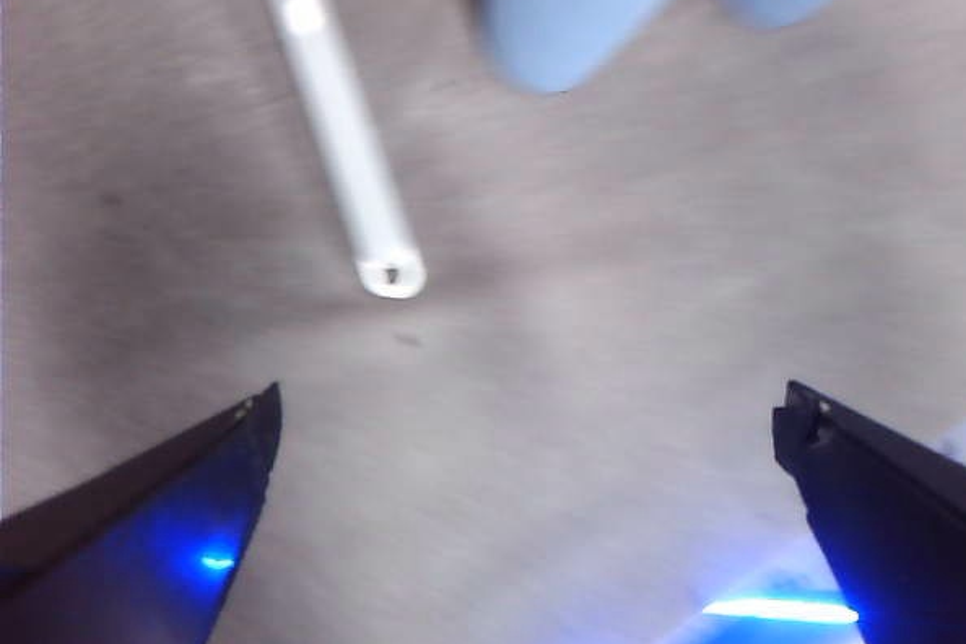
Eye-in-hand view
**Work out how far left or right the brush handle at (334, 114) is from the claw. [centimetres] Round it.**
left 8 cm

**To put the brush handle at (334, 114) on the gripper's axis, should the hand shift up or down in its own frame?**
up

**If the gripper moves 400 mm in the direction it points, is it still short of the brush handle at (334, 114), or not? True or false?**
false

